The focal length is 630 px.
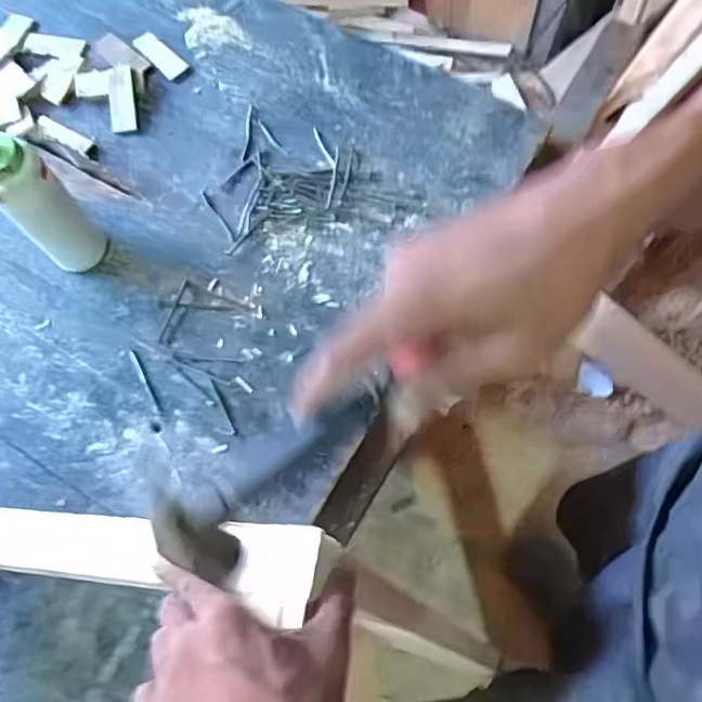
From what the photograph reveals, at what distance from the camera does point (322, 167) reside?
663mm

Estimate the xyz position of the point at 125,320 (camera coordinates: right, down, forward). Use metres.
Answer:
(-0.221, -0.030, 0.614)

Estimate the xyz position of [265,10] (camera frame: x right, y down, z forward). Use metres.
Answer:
(-0.100, -0.400, 0.737)

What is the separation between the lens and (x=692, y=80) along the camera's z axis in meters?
1.09

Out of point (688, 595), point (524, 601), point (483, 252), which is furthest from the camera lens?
point (524, 601)

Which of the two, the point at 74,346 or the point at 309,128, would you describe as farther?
the point at 309,128

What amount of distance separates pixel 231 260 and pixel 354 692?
89.8 cm

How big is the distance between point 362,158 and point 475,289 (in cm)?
44.7

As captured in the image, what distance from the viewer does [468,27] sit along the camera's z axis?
5.298 ft

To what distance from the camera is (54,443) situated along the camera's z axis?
22.63 inches

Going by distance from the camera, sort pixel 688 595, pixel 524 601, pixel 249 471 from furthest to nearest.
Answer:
1. pixel 524 601
2. pixel 249 471
3. pixel 688 595

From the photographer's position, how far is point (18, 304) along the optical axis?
622mm

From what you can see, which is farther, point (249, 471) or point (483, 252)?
point (249, 471)

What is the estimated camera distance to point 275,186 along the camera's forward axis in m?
0.65

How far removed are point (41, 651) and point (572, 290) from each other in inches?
20.03

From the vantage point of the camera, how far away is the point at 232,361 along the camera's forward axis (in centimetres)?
59.6

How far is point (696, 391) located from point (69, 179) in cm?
124.3

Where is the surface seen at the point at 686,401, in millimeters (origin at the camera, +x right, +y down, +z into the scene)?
(707, 106, 1324)

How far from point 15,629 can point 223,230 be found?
15.86 inches

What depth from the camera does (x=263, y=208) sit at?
64.4cm

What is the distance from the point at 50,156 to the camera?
67.6 cm

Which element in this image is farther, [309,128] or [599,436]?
[599,436]

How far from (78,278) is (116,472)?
20.0 centimetres
